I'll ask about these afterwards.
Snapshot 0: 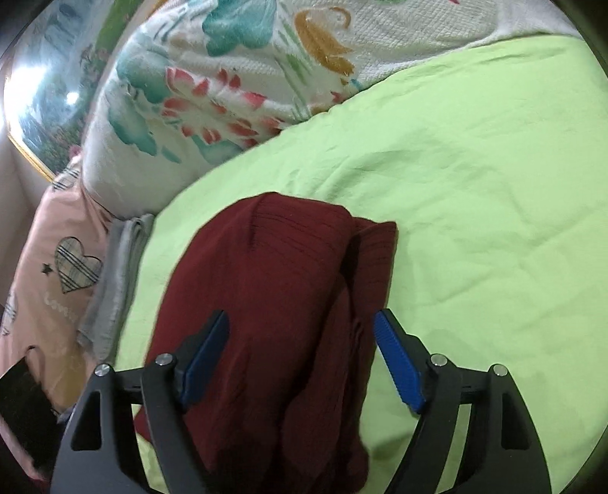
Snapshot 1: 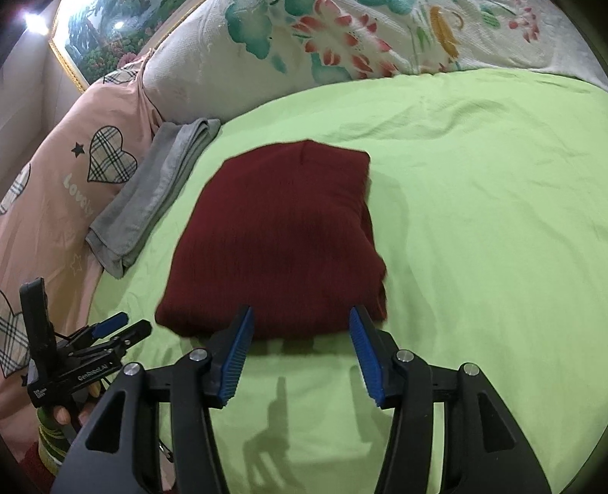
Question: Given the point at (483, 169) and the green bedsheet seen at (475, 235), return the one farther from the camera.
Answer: The point at (483, 169)

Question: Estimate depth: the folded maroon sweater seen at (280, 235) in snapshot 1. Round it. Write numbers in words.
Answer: Eight inches

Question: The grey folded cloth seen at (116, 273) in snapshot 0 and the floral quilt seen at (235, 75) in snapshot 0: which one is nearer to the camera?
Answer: The floral quilt

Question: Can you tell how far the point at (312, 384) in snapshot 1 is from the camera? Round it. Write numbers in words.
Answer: Seven inches

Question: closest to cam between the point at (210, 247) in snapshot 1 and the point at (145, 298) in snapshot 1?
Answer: The point at (210, 247) in snapshot 1

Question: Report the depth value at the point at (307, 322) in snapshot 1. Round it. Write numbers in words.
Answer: Seven inches

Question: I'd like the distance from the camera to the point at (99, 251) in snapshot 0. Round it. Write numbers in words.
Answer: Twenty-four inches

